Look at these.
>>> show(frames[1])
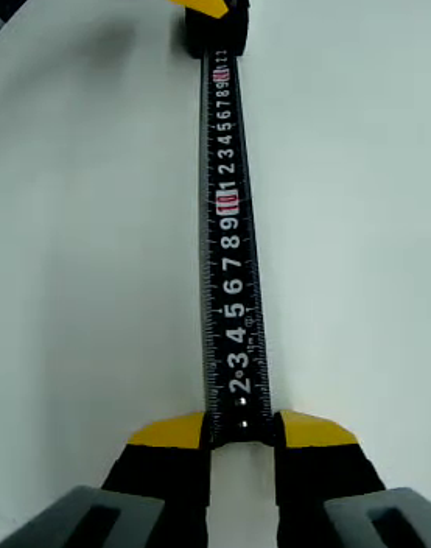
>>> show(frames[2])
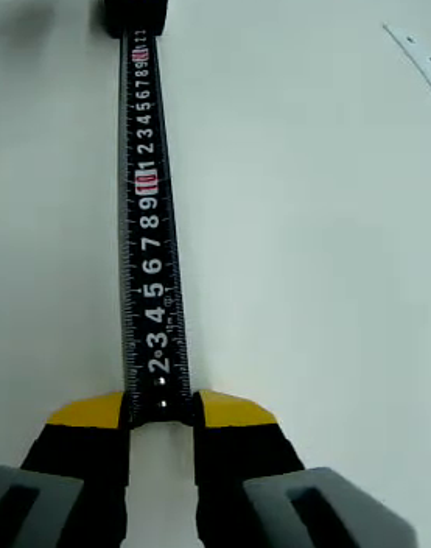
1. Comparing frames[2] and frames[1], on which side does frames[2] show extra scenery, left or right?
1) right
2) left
1)
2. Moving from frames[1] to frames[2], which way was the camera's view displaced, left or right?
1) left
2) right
2)
